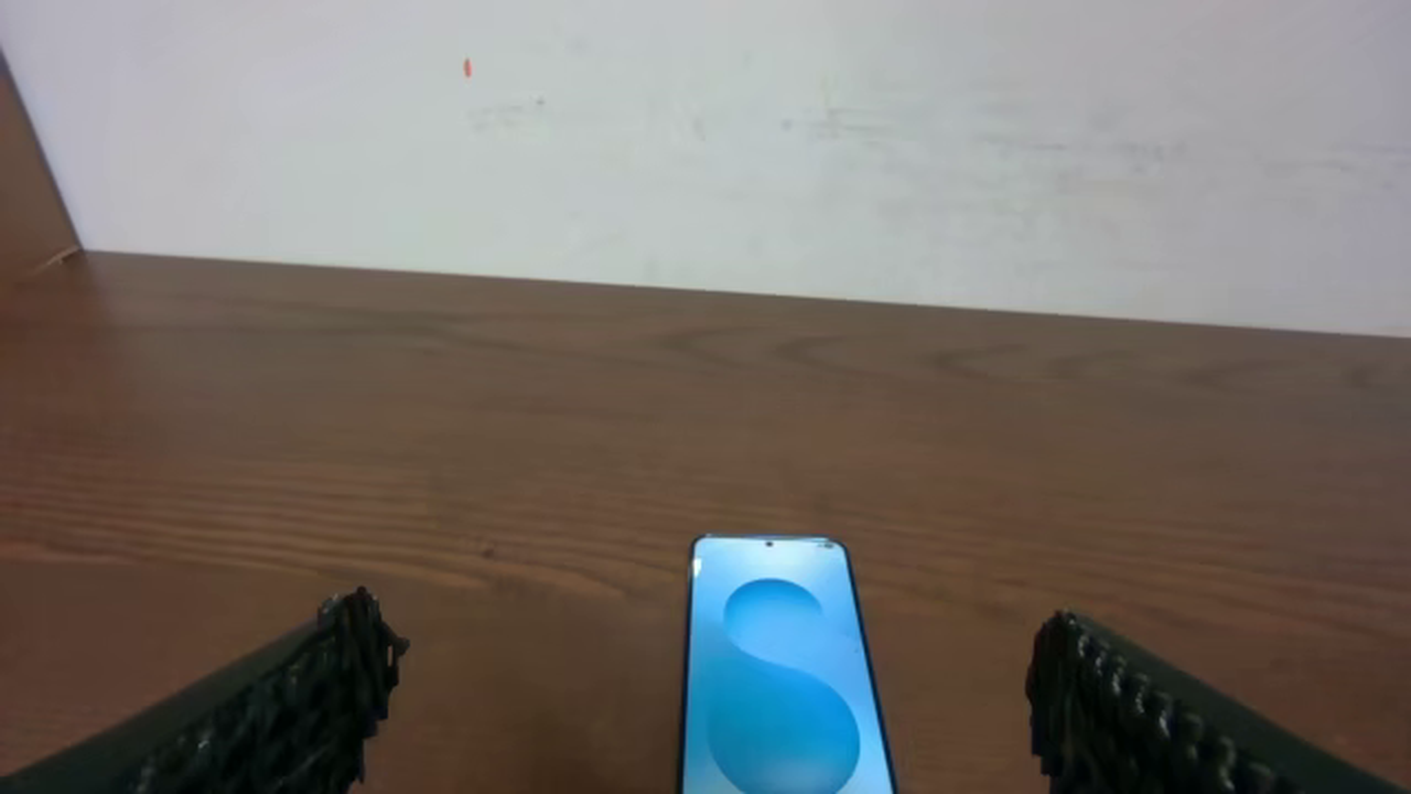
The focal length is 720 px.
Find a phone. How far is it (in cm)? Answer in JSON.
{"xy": [781, 713], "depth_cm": 26.6}
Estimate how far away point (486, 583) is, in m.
0.32
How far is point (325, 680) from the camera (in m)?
0.09
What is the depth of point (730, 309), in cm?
58.5
